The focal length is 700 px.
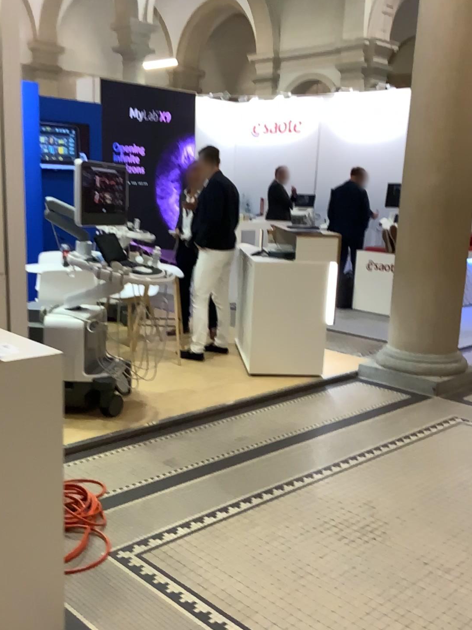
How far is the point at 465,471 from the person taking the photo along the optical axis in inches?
151

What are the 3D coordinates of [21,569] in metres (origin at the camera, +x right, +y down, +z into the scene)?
(-0.67, 0.80, 2.14)

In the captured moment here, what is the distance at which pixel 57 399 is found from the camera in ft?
7.20

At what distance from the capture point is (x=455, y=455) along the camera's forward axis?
4084 mm

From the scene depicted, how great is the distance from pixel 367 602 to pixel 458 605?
0.34 metres

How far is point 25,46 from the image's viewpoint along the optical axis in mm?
3486

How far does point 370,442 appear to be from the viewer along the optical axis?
13.9ft

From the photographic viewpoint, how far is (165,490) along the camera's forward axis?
11.4 feet

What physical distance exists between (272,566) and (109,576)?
0.65 metres

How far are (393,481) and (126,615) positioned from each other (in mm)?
1762

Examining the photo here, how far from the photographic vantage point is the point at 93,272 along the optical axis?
4.42m

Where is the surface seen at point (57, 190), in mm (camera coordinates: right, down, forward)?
(-1040, -723, 4053)

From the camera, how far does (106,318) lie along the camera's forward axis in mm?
4630

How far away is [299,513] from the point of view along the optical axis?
3275mm

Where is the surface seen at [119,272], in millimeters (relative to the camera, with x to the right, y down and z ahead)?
(-765, -280, 4563)
